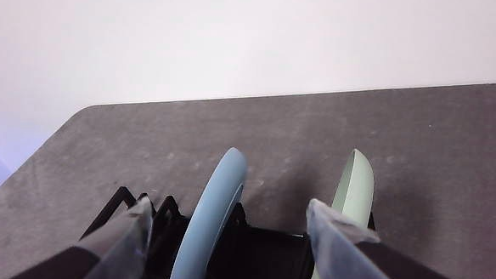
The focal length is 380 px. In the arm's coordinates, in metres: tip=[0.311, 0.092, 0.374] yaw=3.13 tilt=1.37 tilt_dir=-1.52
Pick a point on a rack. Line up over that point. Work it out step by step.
Rack: pixel (250, 261)
Where the gripper would land: below the picture
Offset right in the picture ≈ -0.059 m
Offset up in the picture ≈ 0.255 m
Picture right, in the arm's axes = (cos(yaw), sin(yaw)) = (cos(3.13), sin(3.13)) = (-1.000, 0.012)
Picture up, in the arm's axes = (-sin(yaw), cos(yaw)) = (-0.012, -1.000)
Move = offset right · picture right + offset up · picture up = -0.059 · (-1.000, 0.012) + 0.255 · (-0.012, -1.000) = (0.056, -0.256) m
Target = tip + move = (0.311, 0.092) + (0.056, -0.256) = (0.367, -0.164) m
Distance to move = √(0.056² + (-0.256)²) = 0.262 m
Lined up already (within 0.02 m)? 0.262 ≥ 0.02, so no
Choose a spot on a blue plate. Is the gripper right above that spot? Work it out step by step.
Blue plate: pixel (208, 228)
Where the gripper would land: below the picture
Offset right in the picture ≈ -0.073 m
Offset up in the picture ≈ 0.186 m
Picture right, in the arm's axes = (cos(yaw), sin(yaw)) = (cos(3.13), sin(3.13)) = (-1.000, 0.012)
Picture up, in the arm's axes = (-sin(yaw), cos(yaw)) = (-0.012, -1.000)
Move = offset right · picture right + offset up · picture up = -0.073 · (-1.000, 0.012) + 0.186 · (-0.012, -1.000) = (0.071, -0.187) m
Target = tip + move = (0.311, 0.092) + (0.071, -0.187) = (0.382, -0.095) m
Distance to move = √(0.071² + (-0.187)²) = 0.200 m
Lined up (within 0.02 m)? 0.200 ≥ 0.02, so no
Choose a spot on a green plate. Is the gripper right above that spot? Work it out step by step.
Green plate: pixel (359, 190)
Where the gripper would land: below the picture
Offset right in the picture ≈ 0.079 m
Offset up in the picture ≈ 0.166 m
Picture right, in the arm's axes = (cos(yaw), sin(yaw)) = (cos(3.13), sin(3.13)) = (-1.000, 0.012)
Picture up, in the arm's axes = (-sin(yaw), cos(yaw)) = (-0.012, -1.000)
Move = offset right · picture right + offset up · picture up = 0.079 · (-1.000, 0.012) + 0.166 · (-0.012, -1.000) = (-0.081, -0.165) m
Target = tip + move = (0.311, 0.092) + (-0.081, -0.165) = (0.230, -0.073) m
Distance to move = √((-0.081)² + (-0.165)²) = 0.184 m
Lined up (within 0.02 m)? 0.184 ≥ 0.02, so no
